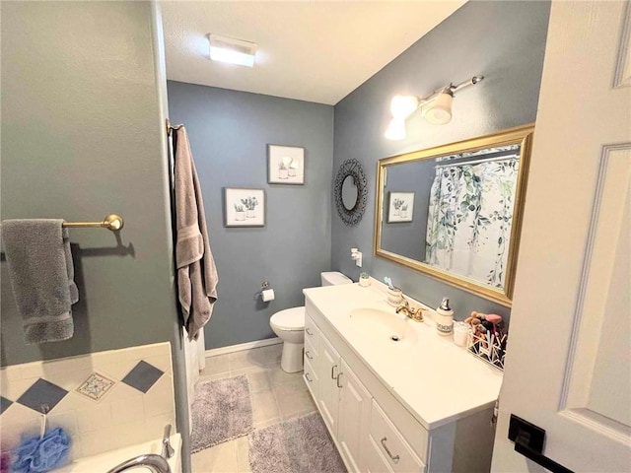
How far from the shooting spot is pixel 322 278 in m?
2.51

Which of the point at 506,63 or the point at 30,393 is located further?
the point at 506,63

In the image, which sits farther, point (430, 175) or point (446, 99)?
point (430, 175)

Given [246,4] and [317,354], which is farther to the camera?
[317,354]

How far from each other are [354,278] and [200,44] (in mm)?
2005

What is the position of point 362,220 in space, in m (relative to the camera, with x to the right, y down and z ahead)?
(0.38, -0.13, 2.15)

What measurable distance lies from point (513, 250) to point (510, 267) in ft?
0.23

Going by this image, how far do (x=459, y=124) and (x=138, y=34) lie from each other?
4.44 ft

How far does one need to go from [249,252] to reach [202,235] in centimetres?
130

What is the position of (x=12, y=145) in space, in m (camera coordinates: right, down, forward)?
(-0.90, -0.27, 0.78)

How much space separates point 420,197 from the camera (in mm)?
1608

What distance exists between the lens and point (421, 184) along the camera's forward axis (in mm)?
1587

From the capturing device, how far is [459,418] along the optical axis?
0.85m

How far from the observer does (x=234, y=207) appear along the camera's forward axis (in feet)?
7.63

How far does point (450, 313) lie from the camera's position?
1314mm

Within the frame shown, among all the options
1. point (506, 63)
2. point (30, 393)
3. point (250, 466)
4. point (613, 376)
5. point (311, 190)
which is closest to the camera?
point (613, 376)

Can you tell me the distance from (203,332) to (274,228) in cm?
114

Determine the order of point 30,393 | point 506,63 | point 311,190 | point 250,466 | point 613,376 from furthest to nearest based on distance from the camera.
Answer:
1. point 311,190
2. point 250,466
3. point 506,63
4. point 30,393
5. point 613,376

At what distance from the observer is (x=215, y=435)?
1.65 m

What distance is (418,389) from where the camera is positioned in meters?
0.94

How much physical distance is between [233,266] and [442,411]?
6.47 ft

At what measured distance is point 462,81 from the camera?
127 centimetres

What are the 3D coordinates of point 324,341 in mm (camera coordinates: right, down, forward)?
(56, 632, 1580)
